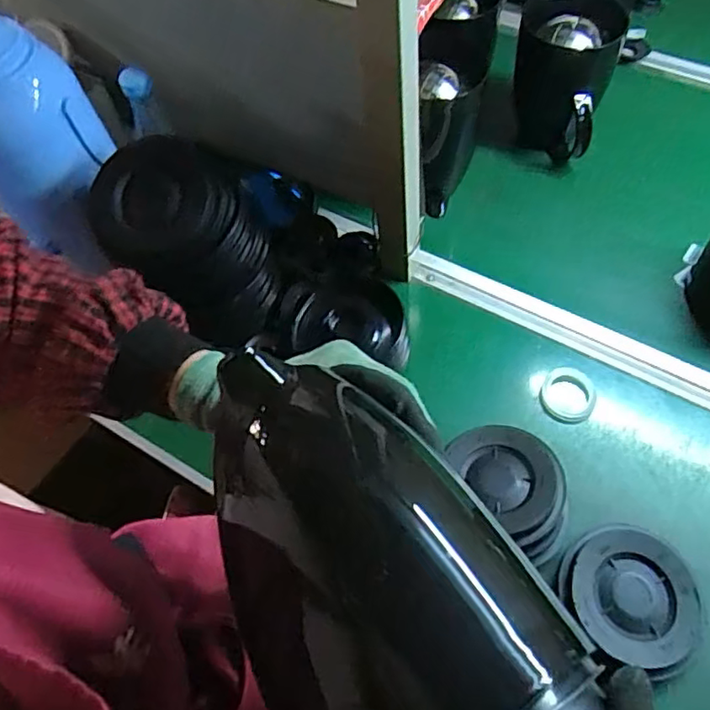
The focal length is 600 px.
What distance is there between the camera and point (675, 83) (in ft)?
2.735

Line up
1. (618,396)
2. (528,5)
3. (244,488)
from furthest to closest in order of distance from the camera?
(528,5) → (618,396) → (244,488)

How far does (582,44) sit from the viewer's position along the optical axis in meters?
0.659

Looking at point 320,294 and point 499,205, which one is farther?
point 499,205

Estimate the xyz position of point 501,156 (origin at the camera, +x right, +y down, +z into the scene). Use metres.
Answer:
(0.206, -0.278, 0.810)

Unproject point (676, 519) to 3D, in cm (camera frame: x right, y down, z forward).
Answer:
(30.4, 15.4, 56.8)

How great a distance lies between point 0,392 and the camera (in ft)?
1.269

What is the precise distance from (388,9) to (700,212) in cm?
49.5

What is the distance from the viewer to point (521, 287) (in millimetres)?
707

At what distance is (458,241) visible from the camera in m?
0.758

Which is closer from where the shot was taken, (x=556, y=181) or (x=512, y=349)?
(x=512, y=349)

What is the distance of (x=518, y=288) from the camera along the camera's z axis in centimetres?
70.7

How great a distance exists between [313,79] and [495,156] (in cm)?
30.5

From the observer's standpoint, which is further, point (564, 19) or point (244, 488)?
point (564, 19)

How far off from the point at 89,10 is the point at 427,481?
0.712 meters

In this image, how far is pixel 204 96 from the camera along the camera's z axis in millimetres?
743

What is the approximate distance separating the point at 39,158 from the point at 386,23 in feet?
1.084

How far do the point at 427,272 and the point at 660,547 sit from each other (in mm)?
380

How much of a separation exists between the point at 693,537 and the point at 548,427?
6.29 inches

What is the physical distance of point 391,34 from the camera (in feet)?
1.615

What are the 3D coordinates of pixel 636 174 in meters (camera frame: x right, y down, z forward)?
(0.378, -0.242, 0.770)

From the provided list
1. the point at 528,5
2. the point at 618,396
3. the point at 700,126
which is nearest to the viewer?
the point at 618,396

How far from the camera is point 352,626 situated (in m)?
0.279
